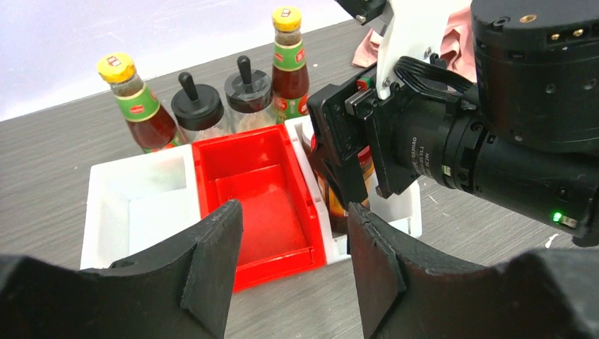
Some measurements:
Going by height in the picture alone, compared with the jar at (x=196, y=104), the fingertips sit lower.
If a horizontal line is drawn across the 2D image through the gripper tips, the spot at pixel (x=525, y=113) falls above it.
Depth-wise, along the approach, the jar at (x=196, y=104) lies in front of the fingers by 22 cm.
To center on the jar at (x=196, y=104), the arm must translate left.
